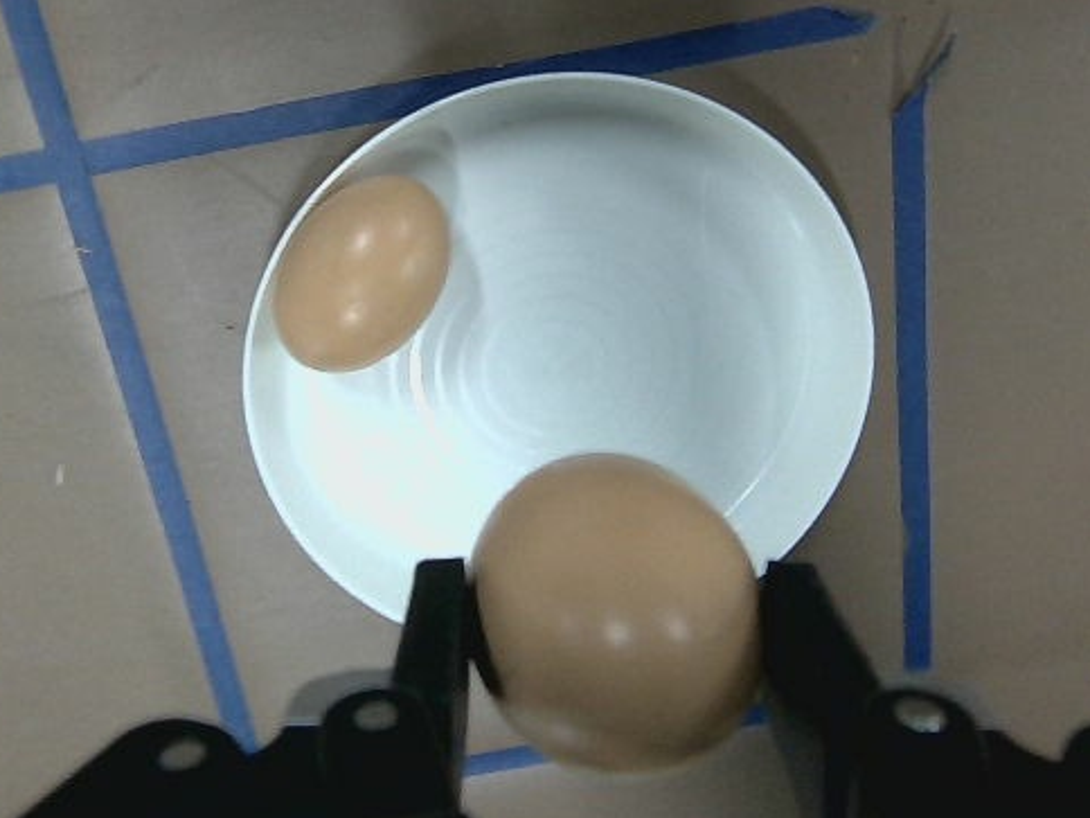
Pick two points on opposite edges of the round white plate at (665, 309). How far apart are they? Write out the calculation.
Physical span ~ 17.1 cm
Edge pixels: (241, 380), (867, 291)
Span in pixels = sqrt((867 - 241)**2 + (380 - 291)**2) = 632 px
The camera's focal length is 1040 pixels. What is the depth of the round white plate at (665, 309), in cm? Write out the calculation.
Distance from the camera = focal length * physical span / span in pixels = 1040 * 17.1 / 632 = 28.1 cm
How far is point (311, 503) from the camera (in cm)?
30.0
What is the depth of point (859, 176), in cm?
28.7
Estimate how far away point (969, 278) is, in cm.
29.8
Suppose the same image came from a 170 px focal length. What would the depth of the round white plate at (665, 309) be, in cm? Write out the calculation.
Distance from the camera = focal length * physical span / span in pixels = 170 * 17.1 / 632 = 4.6 cm
